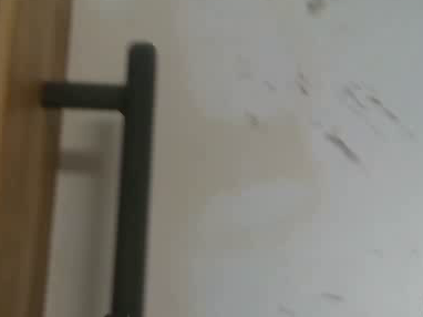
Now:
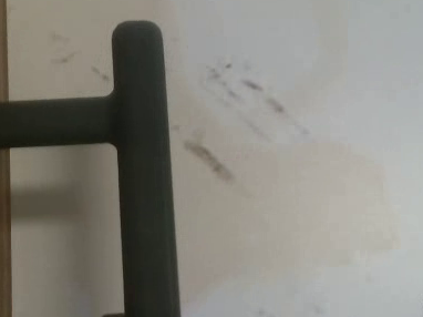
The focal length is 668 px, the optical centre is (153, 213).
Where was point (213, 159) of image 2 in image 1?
[346, 146]
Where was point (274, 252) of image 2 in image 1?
[385, 211]
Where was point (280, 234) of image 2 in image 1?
[390, 200]
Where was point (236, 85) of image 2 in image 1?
[365, 100]
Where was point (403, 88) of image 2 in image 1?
out of view
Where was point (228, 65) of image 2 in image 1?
[360, 86]
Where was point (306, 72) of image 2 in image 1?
[414, 95]
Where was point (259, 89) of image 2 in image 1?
[381, 103]
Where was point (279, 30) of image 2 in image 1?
[397, 66]
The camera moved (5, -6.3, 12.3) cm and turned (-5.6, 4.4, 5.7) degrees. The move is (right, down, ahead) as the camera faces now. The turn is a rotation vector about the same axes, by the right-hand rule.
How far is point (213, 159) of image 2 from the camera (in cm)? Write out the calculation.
Same point in image 1: (346, 146)
Lens distortion: small
Without the rotation = (346, 146) rotated by (5.6, -4.4, -5.7) degrees = (283, 65)
Shift in y = 65 - 159 = -94 px
Pixels from centre = 65 - 213 = -148 px
Depth = (focal length * move down - pixels from centre * move ahead) / shift = (668 * (-6.3) - (-148) * 12.3) / (-94) = (-4208.4 - (-1820.4)) / (-94) = -2388 / (-94) = 25.4 cm
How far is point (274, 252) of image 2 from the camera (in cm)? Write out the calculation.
Same point in image 1: (385, 211)
Lens distortion: small
Without the rotation = (385, 211) rotated by (5.6, -4.4, -5.7) degrees = (326, 126)
Shift in y = 126 - 252 = -126 px
Pixels from centre = 126 - 213 = -87 px
Depth = (focal length * move down - pixels from centre * move ahead) / shift = (668 * (-6.3) - (-87) * 12.3) / (-126) = (-4208.4 - (-1070.1)) / (-126) = -3138.3 / (-126) = 24.9 cm
